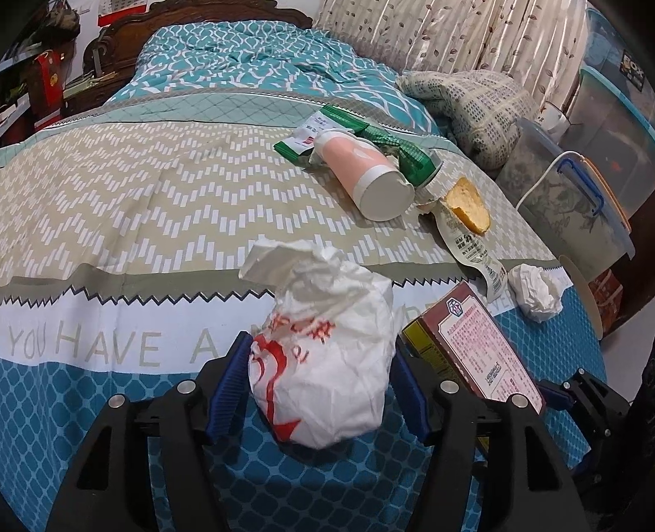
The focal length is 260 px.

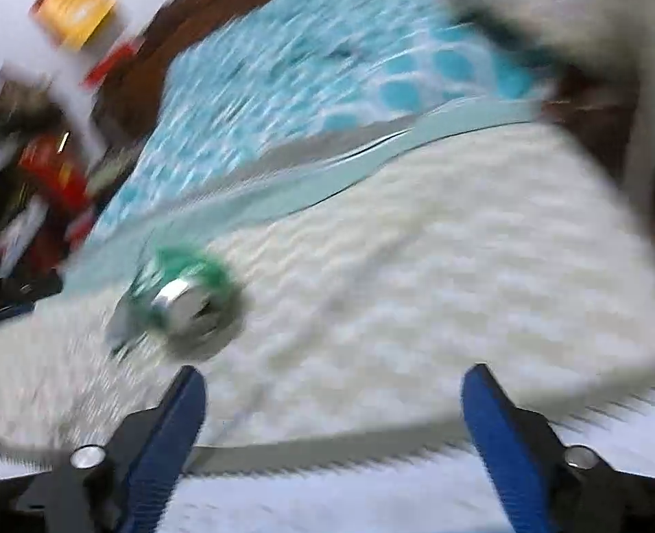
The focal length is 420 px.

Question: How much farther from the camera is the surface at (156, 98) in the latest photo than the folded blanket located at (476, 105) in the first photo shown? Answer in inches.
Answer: 58.7 inches

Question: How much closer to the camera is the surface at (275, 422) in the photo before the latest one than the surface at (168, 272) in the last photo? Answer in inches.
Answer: 10.3 inches

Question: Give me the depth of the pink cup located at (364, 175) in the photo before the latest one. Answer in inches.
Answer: approx. 7.5 inches

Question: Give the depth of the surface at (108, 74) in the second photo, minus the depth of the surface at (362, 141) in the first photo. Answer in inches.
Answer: 65.8 inches

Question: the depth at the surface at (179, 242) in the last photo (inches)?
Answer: approx. 21.0 inches

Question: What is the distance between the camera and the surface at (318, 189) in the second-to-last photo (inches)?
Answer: approx. 9.1 inches

